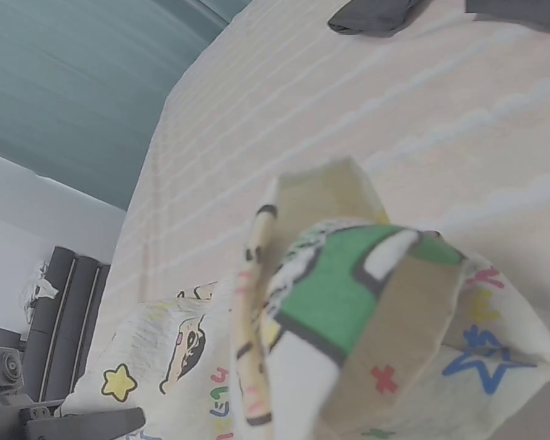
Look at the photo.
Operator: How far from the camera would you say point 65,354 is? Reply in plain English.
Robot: Measured from the camera, point 65,354 is 1.68m away.
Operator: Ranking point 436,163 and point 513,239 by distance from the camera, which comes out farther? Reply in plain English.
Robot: Between point 436,163 and point 513,239, the one lying at greater depth is point 436,163.
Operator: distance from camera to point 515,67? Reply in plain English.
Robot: From the lens, point 515,67 is about 0.20m away.
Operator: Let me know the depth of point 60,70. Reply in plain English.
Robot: Point 60,70 has a depth from the camera of 1.45m.
